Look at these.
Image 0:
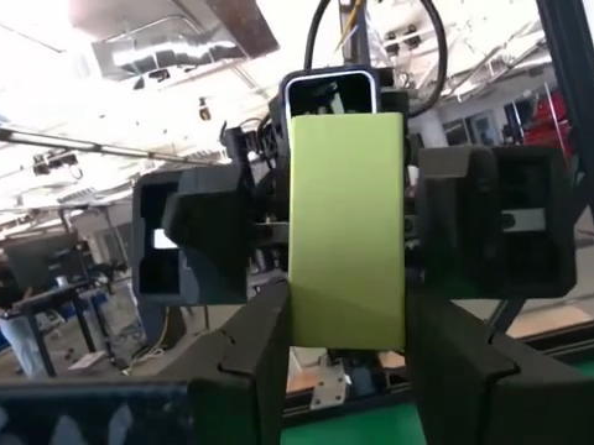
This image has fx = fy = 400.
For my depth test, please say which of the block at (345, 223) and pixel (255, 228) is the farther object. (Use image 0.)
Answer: pixel (255, 228)
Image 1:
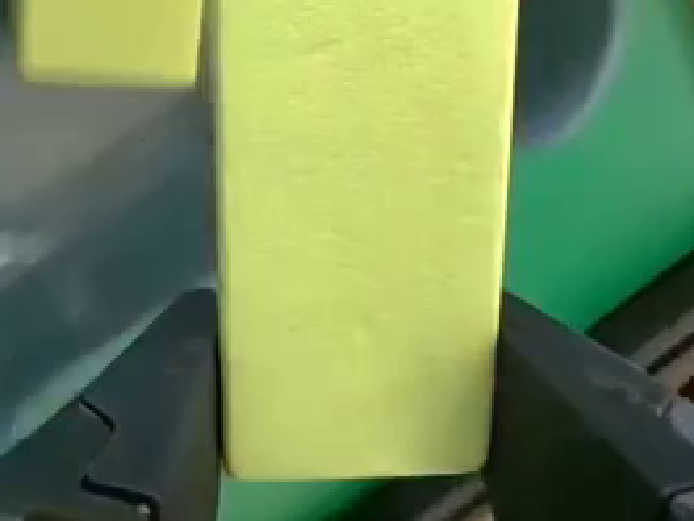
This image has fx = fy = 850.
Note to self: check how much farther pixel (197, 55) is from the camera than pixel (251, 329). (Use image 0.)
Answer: 355.3 cm
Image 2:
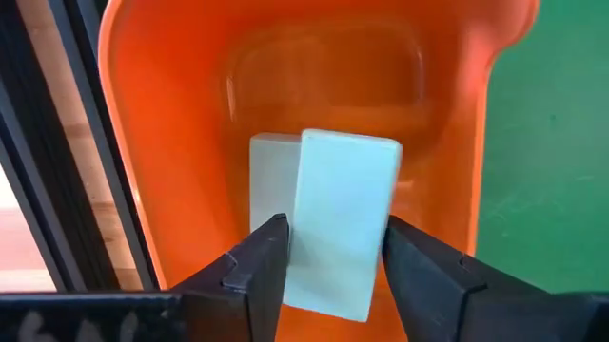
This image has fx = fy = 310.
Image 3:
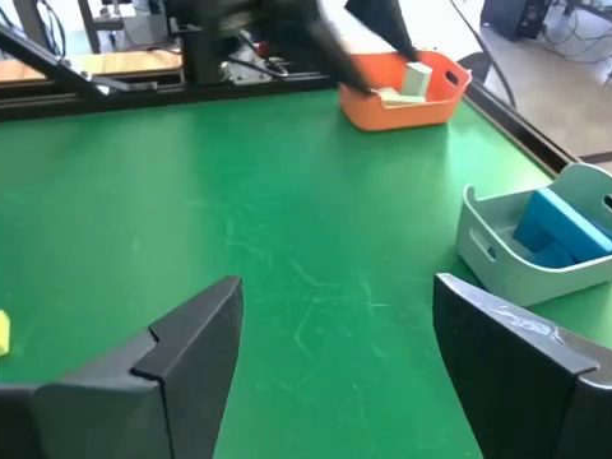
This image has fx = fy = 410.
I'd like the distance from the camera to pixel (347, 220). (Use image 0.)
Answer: 9.4 cm
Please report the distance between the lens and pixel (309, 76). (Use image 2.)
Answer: 12.8 cm
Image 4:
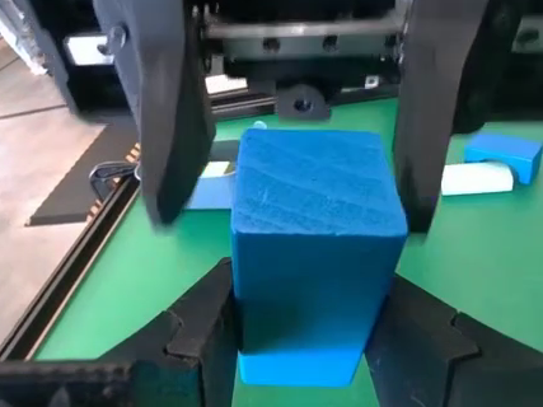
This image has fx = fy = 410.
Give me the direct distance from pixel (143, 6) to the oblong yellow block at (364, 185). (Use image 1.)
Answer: 7.4 cm
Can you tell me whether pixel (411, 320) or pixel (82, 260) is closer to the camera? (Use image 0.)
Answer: pixel (411, 320)
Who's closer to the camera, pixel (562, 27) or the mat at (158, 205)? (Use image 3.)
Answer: the mat at (158, 205)
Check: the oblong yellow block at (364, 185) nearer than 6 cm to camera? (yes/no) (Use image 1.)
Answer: no
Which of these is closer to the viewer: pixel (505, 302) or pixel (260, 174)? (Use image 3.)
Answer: pixel (505, 302)
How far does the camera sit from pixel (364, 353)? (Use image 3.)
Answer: 29.6 cm
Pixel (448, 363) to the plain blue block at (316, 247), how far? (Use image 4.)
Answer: 2.6 cm
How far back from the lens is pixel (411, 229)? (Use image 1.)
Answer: 8.6 cm
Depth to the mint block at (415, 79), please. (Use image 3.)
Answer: 51.6 cm
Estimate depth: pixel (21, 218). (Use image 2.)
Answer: 16.4 cm
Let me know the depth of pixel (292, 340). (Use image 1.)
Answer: 8.8 cm
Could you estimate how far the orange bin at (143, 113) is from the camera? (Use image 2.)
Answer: 8.8 cm
